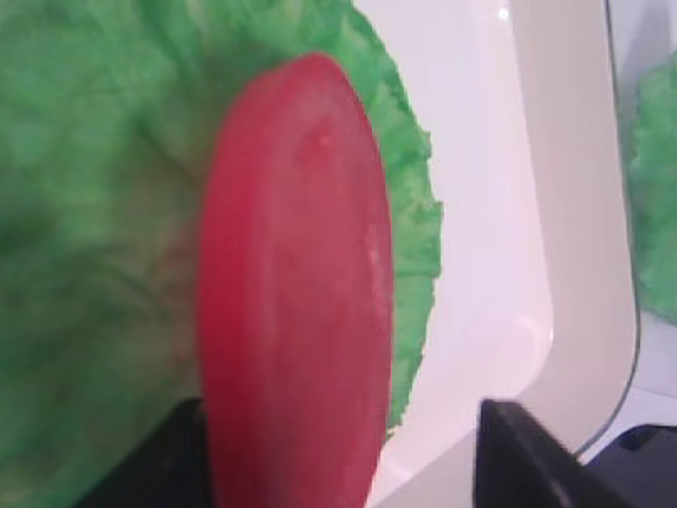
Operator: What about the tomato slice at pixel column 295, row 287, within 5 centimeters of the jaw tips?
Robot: Yes.
